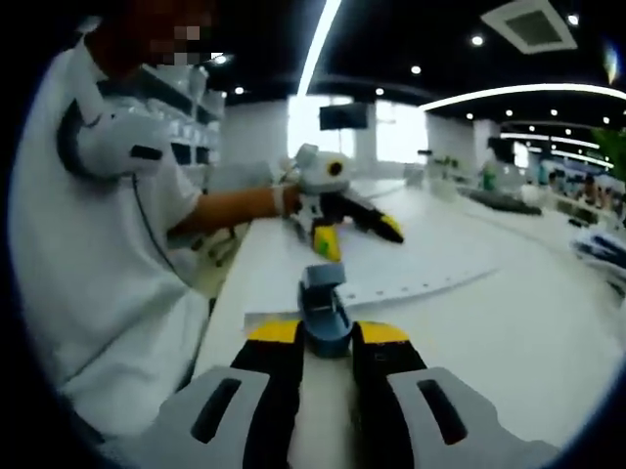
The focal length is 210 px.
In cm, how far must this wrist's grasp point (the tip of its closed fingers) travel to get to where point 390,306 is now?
4.8

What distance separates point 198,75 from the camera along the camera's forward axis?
5.698 feet

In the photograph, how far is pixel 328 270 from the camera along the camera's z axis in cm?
11.6

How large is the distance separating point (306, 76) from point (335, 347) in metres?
4.076

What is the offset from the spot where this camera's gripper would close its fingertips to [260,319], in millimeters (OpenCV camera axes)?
(-59, 13, 12)

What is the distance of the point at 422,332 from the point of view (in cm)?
11.8

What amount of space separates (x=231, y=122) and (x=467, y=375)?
4.995 m

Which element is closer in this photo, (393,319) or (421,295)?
(393,319)

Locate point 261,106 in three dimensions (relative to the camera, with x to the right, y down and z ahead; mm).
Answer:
(-1383, -2707, 3894)

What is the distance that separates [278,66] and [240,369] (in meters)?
4.261

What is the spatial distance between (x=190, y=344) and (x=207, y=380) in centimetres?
23.0

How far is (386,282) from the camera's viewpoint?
18.3cm

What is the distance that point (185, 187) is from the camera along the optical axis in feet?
1.211

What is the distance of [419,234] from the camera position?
0.301 m

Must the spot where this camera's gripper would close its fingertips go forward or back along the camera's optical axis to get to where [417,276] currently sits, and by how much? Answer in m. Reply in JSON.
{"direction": "forward", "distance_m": 0.062}

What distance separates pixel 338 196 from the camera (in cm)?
31.6

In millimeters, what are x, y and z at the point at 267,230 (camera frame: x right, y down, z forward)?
(-96, 4, 347)

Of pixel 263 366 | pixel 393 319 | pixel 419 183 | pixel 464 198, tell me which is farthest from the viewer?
pixel 419 183

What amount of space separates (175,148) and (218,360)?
7.501 feet

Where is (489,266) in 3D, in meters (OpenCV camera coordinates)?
(0.197, 0.046, 0.187)

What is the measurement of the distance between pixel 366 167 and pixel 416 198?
160.41 inches

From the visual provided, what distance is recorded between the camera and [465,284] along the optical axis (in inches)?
6.43

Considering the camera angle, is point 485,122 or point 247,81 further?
point 485,122

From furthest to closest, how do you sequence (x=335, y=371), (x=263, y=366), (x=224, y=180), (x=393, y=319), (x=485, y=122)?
(x=485, y=122) → (x=224, y=180) → (x=393, y=319) → (x=335, y=371) → (x=263, y=366)

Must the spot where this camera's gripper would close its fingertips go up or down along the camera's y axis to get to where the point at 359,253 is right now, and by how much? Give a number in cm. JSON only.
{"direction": "up", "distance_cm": 2.5}

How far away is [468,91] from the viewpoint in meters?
2.928
